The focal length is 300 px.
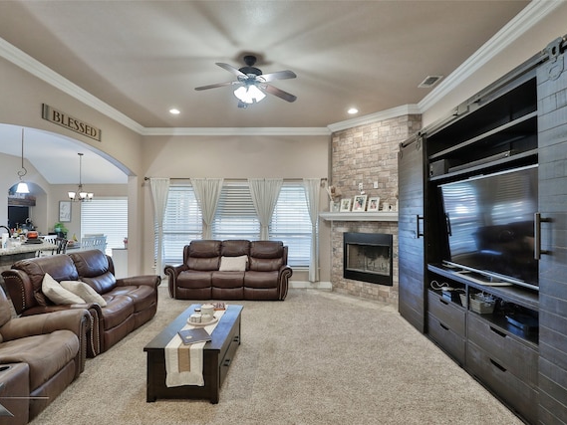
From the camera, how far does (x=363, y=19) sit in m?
2.62

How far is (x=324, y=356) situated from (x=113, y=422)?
1.79 meters

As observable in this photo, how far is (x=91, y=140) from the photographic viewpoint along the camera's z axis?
446 cm

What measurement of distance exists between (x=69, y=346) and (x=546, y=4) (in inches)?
181

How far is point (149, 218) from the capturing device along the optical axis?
598 cm

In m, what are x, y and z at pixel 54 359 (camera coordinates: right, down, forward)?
(-1.63, 1.05, 2.13)

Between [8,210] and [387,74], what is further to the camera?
[8,210]

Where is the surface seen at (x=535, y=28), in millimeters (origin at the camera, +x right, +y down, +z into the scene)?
(2157, -1577, 2543)

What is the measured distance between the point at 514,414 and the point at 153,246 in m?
5.76

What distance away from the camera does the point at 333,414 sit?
6.76ft

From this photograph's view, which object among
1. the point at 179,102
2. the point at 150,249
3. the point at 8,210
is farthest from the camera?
the point at 8,210

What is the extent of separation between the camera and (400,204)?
13.6 ft

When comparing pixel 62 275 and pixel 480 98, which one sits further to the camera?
pixel 62 275

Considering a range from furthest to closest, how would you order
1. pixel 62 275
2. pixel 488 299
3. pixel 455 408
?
pixel 62 275
pixel 488 299
pixel 455 408

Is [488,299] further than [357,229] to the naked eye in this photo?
No

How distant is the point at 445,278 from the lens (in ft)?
11.4

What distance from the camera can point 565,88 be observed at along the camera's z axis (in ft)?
5.57

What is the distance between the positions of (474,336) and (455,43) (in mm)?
2792

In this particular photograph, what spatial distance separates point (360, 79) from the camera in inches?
147

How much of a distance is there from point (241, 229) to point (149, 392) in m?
3.93

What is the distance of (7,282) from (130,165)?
10.3 ft

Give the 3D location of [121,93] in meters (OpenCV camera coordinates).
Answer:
(-2.27, -1.67, 4.19)

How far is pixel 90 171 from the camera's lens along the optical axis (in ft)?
29.7
